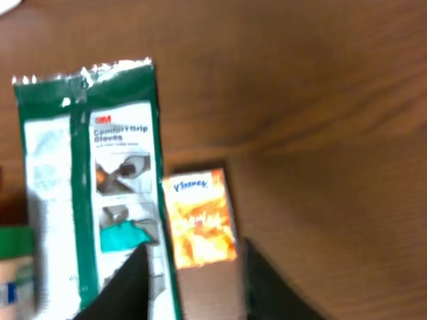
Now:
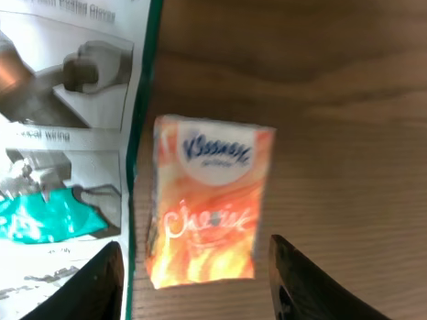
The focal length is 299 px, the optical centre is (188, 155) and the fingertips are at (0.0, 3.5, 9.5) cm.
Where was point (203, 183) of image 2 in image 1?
[186, 203]
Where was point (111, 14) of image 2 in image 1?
[136, 143]
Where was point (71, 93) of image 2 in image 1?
[124, 178]
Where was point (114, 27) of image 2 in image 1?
[139, 147]
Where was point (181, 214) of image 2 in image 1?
[179, 221]
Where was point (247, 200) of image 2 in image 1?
[216, 208]
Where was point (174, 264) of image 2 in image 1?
[184, 252]
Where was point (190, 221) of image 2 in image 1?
[184, 223]
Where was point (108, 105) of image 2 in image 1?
[142, 180]
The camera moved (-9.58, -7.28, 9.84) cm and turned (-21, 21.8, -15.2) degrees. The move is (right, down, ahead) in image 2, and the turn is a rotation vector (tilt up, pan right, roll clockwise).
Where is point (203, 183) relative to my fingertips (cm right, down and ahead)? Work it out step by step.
Same point in image 1: (186, 203)
Lens distortion: small
With the camera's turn undone = (186, 203) rotated by (21, -21.8, 15.2) degrees = (67, 72)
Parallax in x = 67 - 203 = -136 px
Pixels from centre = 67 - 188 = -121 px
Depth = (focal length * move right - pixels from centre * move ahead) / parallax = (299 * (-9.58) - (-121) * 9.84) / (-136) = (-2864.42 - (-1190.64)) / (-136) = -1673.78 / (-136) = 12.3 cm
Right of the camera = (x - centre x) * depth / focal length = (203 - 188) * 12.3 / 299 = 0.6 cm
Down from the camera = (y - centre y) * depth / focal length = (183 - 155) * 12.3 / 299 = 1.2 cm
From the fingertips = (right, down, depth) - fingertips = (0.6, 1.2, 12.3) - (0.0, 3.5, 9.5) = (0.6, -2.3, 2.8) cm
Between the fingers? no
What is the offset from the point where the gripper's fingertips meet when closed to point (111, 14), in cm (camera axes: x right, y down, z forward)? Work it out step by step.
Same point in image 1: (136, 143)
Lens distortion: small
With the camera's turn undone = (136, 143) rotated by (21, -21.8, 15.2) degrees = (14, -22)
Parallax in x = 14 - 111 = -97 px
Pixels from centre = 14 - 188 = -174 px
Depth = (focal length * move right - pixels from centre * move ahead) / parallax = (299 * (-9.58) - (-174) * 9.84) / (-97) = (-2864.42 - (-1712.16)) / (-97) = -1152.26 / (-97) = 11.9 cm
Right of the camera = (x - centre x) * depth / focal length = (111 - 188) * 11.9 / 299 = -3.1 cm
Down from the camera = (y - centre y) * depth / focal length = (14 - 155) * 11.9 / 299 = -5.6 cm
From the fingertips = (right, down, depth) - fingertips = (-3.1, -5.6, 11.9) - (0.0, 3.5, 9.5) = (-3.1, -9.1, 2.4) cm
Between the fingers? no
